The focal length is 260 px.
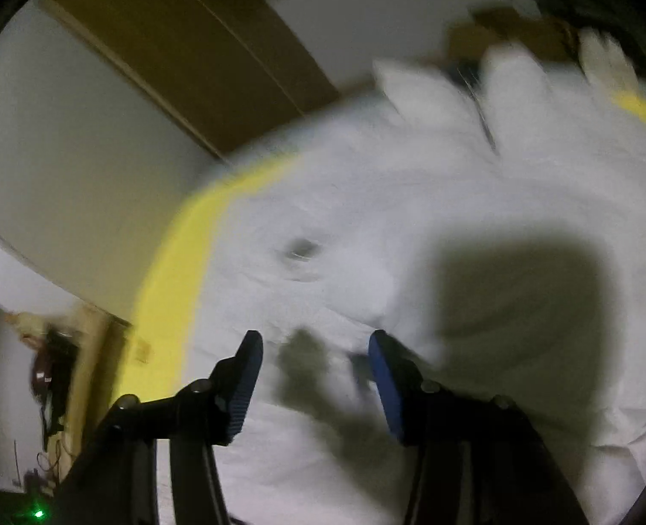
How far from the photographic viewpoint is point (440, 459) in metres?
0.045

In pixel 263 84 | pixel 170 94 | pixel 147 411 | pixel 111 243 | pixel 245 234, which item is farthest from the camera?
pixel 263 84

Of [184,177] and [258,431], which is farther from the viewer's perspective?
[184,177]

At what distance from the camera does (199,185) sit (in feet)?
1.910

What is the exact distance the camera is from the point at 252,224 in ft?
0.821

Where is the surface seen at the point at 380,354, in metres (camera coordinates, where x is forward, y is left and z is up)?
(0.095, -0.022, -0.035)

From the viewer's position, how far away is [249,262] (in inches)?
8.63

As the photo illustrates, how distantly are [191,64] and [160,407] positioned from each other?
0.963 m

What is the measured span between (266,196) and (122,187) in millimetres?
440

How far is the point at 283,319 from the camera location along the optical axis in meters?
0.167

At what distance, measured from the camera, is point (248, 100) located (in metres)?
0.825

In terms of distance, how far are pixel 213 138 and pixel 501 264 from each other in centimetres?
80.8

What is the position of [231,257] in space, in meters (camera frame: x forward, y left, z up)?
(0.242, 0.089, 0.005)

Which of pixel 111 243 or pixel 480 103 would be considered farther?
pixel 111 243

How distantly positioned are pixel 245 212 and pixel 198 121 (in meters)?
0.590

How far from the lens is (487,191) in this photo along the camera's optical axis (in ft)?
0.444

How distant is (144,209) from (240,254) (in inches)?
17.32

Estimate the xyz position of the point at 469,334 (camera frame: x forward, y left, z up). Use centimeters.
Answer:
(10.5, -6.8, -3.3)

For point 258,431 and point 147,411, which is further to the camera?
point 258,431

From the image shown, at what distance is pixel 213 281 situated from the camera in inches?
9.37

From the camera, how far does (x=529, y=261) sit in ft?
0.340

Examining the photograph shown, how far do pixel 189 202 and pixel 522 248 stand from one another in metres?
0.636

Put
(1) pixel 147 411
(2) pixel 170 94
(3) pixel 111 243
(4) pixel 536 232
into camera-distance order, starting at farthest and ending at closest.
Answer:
(2) pixel 170 94 > (3) pixel 111 243 > (4) pixel 536 232 > (1) pixel 147 411
